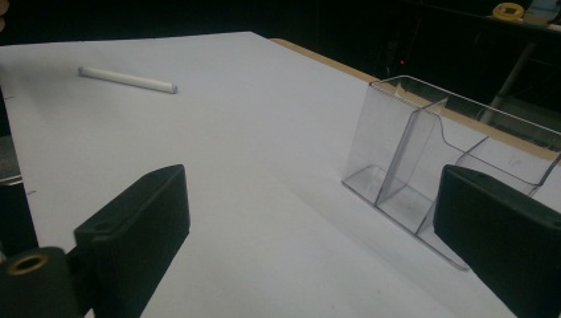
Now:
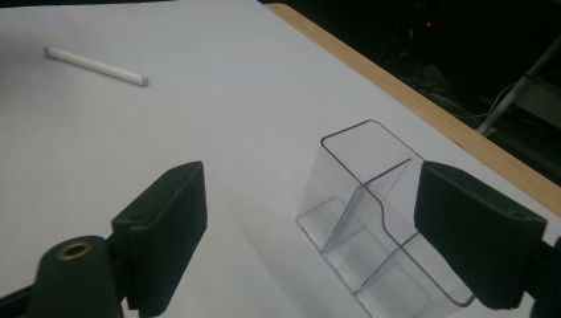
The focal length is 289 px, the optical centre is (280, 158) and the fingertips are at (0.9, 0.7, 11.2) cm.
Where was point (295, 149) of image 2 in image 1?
[325, 134]
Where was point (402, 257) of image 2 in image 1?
[471, 161]
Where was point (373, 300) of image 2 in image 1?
[434, 236]
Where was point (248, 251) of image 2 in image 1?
[303, 208]
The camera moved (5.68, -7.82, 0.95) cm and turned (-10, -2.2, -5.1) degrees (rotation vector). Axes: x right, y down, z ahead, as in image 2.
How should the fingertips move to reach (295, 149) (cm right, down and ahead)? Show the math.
Same point in image 1: (325, 134)
Lens distortion: small
Without the rotation = (325, 134) rotated by (10, 2.2, 5.1) degrees = (342, 86)
Disparity in y = 86 - 149 = -63 px
Pixels from centre = 86 - 158 = -72 px
Depth = (focal length × move down - pixels from centre × move ahead) / disparity = (289 × (-7.82) - (-72) × 0.95) / (-63) = (-2259.98 - (-68.4)) / (-63) = -2191.58 / (-63) = 34.8 cm
Right of the camera = (x - centre x) × depth / focal length = (295 - 280) × 34.8 / 289 = 1.8 cm
Down from the camera = (y - centre y) × depth / focal length = (149 - 158) × 34.8 / 289 = -1.1 cm
From the fingertips = (right, down, depth) - fingertips = (1.8, -1.1, 34.8) - (0.9, 0.7, 11.2) = (0.9, -1.8, 23.6) cm
Would closing now pinch that exact spot? no
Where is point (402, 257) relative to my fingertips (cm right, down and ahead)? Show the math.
Same point in image 1: (471, 161)
Lens distortion: small
Without the rotation = (471, 161) rotated by (10, 2.2, 5.1) degrees = (490, 128)
Disparity in y = 128 - 257 = -129 px
Pixels from centre = 128 - 158 = -30 px
Depth = (focal length × move down - pixels from centre × move ahead) / disparity = (289 × (-7.82) - (-30) × 0.95) / (-129) = (-2259.98 - (-28.5)) / (-129) = -2231.48 / (-129) = 17.3 cm
Right of the camera = (x - centre x) × depth / focal length = (402 - 280) × 17.3 / 289 = 7.3 cm
Down from the camera = (y - centre y) × depth / focal length = (257 - 158) × 17.3 / 289 = 5.9 cm
From the fingertips = (right, down, depth) - fingertips = (7.3, 5.9, 17.3) - (0.9, 0.7, 11.2) = (6.4, 5.2, 6.1) cm
Would closing now pinch that exact spot? no
